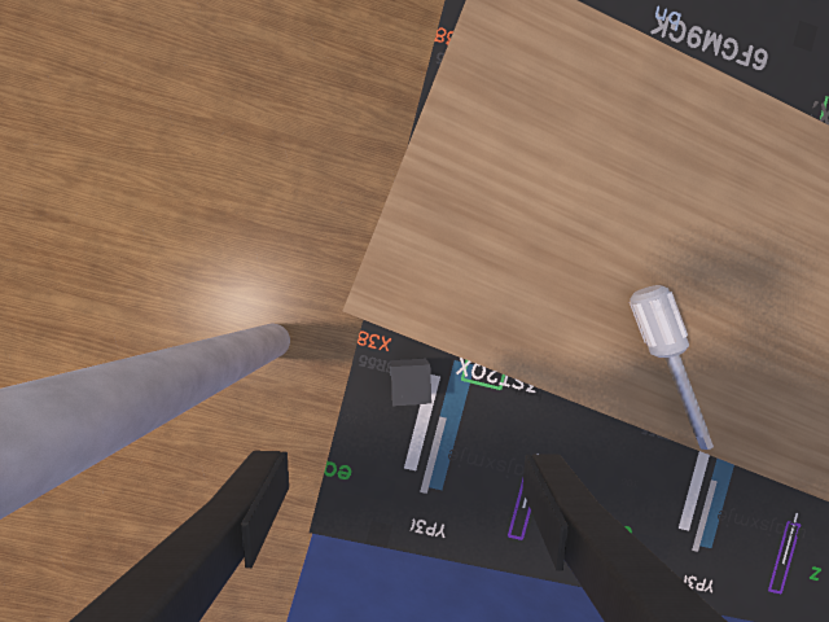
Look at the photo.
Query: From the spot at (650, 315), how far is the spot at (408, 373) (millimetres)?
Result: Roughly 160 mm.
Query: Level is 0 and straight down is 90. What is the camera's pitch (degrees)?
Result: Roughly 85°.
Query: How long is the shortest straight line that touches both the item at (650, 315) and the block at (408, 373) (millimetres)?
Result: Roughly 141 mm.
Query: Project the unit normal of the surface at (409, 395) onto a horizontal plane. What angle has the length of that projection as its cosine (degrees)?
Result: Roughly 90°.
